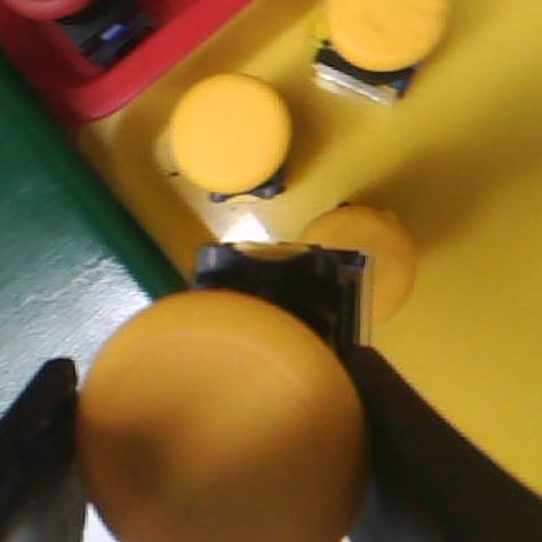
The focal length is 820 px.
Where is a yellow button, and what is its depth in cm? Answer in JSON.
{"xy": [386, 0], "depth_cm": 25.7}
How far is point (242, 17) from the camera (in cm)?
31.1
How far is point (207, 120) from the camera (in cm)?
25.7
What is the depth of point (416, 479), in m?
0.080
